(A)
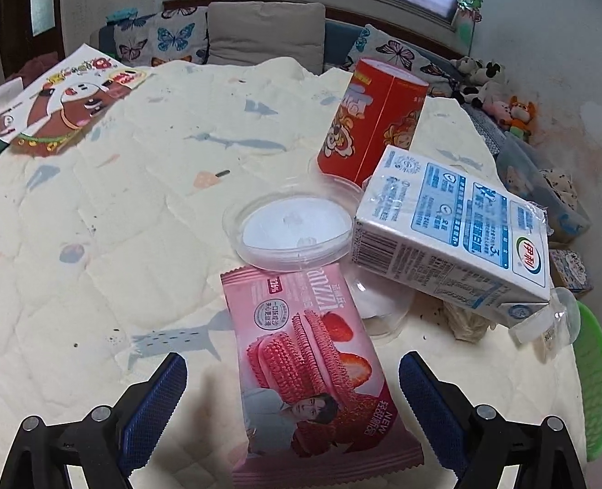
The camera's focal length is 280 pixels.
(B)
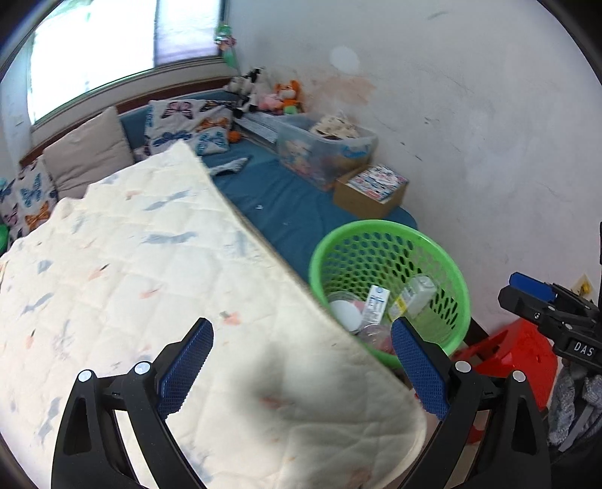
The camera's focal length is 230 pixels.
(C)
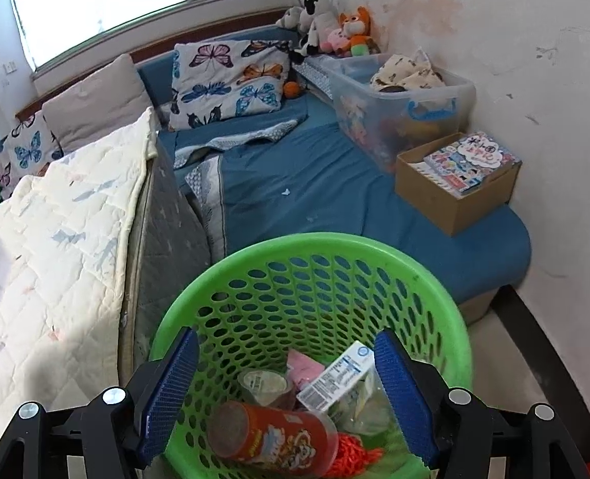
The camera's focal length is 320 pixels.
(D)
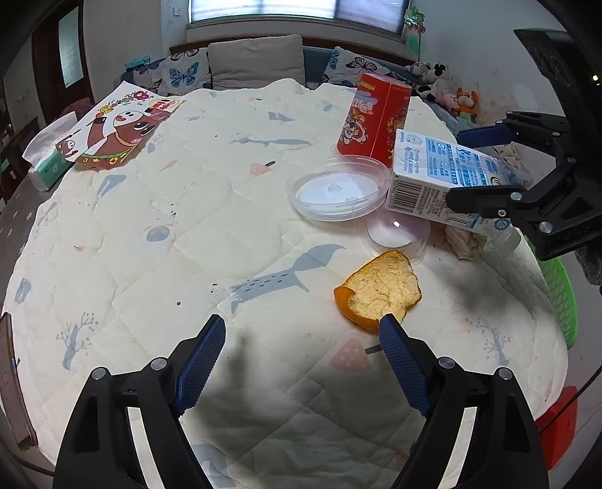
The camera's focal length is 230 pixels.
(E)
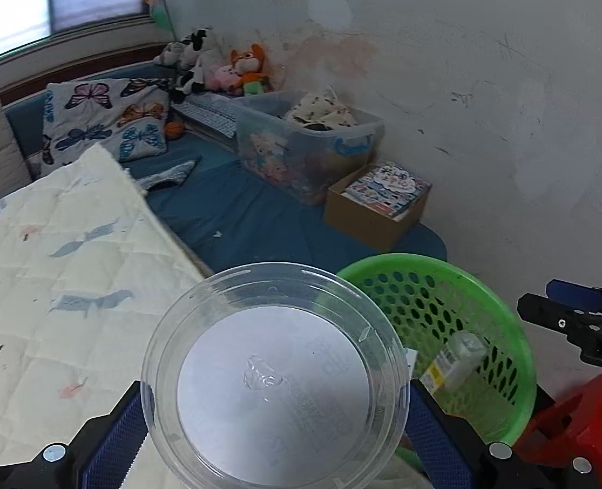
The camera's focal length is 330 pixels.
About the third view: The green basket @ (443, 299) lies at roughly 247 mm from the camera.
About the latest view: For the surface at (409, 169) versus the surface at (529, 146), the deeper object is the surface at (409, 169).
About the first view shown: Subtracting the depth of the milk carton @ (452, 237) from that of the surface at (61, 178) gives 97 mm.
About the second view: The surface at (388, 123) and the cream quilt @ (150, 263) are 996 mm apart.
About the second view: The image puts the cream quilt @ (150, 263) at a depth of 259 mm.
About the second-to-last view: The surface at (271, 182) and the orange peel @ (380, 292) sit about 153 mm from each other.
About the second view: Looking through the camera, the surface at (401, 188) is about 864 mm away.
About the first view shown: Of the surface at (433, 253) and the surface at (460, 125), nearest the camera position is the surface at (433, 253).
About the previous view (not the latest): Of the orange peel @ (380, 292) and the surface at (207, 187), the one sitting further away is the surface at (207, 187).
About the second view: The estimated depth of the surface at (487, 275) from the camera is 713 mm.
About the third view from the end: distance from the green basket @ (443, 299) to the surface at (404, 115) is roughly 602 mm
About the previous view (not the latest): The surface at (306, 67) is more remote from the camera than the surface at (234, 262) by 961 mm.
